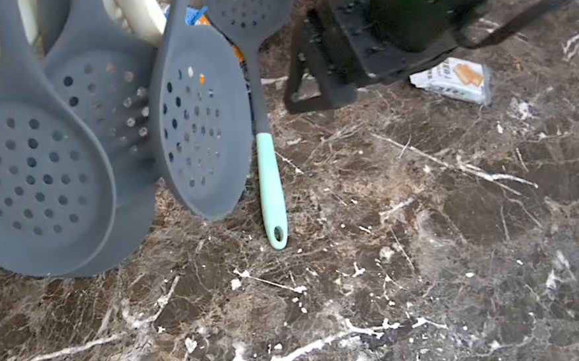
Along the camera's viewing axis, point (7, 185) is two hundred eight millimetres out.
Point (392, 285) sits four hundred twenty-seven millimetres from the camera.
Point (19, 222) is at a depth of two hundred fifteen millimetres.
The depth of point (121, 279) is three hundred thirty-three millimetres.
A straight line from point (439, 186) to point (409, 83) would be one hundred twenty-two millimetres long.
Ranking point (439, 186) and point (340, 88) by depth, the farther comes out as point (439, 186).
